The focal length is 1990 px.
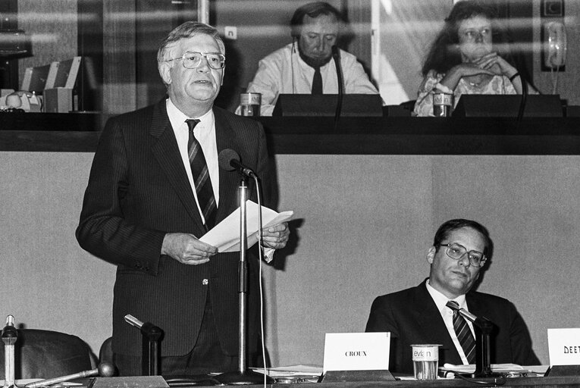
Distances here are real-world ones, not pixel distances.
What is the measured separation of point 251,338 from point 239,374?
813mm

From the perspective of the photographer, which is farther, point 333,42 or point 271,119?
point 333,42

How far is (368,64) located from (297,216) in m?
4.71

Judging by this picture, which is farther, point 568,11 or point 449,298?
point 568,11

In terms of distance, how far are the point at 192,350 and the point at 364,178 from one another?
9.71 feet

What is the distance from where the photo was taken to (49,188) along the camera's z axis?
23.8 ft

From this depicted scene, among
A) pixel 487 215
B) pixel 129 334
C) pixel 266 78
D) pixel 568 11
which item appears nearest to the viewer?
pixel 129 334

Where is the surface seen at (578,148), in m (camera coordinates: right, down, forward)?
(1.12, -0.18, 7.73)

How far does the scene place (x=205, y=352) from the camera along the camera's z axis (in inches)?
188

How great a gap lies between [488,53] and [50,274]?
9.81 ft

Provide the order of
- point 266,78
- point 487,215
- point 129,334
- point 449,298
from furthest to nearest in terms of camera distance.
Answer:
point 266,78, point 487,215, point 449,298, point 129,334

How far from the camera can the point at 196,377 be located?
14.2ft

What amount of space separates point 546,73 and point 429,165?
294 centimetres

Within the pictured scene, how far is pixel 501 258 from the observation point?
7633 millimetres

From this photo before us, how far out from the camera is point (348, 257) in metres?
7.52

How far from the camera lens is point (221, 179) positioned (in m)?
5.02

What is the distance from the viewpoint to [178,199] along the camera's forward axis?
16.3 feet

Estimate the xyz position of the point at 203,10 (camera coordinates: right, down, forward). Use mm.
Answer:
(-459, -971, 10562)

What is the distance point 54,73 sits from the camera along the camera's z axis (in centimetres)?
951

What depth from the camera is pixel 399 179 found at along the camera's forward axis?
7.68 metres

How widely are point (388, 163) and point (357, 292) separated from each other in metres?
0.53

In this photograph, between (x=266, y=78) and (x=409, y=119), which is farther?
(x=266, y=78)

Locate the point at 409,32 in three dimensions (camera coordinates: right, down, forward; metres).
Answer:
(0.72, -0.97, 11.99)
